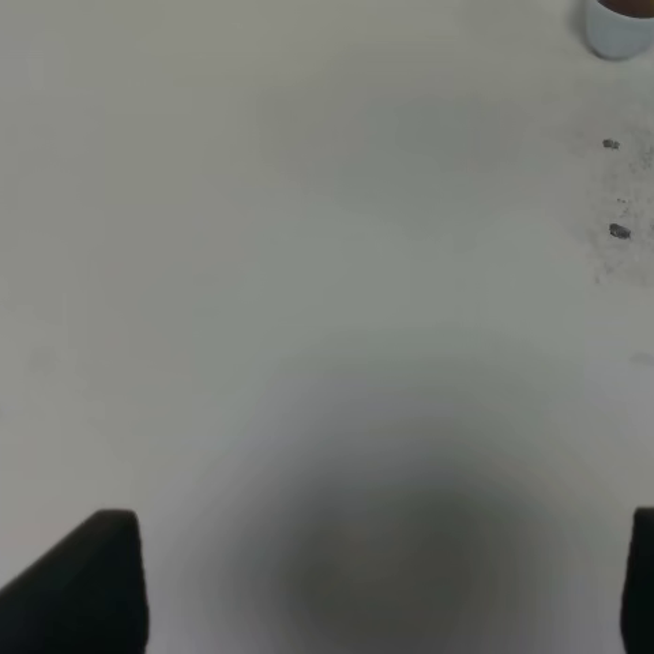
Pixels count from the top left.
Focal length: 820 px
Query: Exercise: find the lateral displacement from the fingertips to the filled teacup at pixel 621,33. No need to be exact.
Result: Best guess: 14 centimetres to the right.
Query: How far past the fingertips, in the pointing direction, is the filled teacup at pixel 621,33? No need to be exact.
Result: Approx. 39 centimetres.
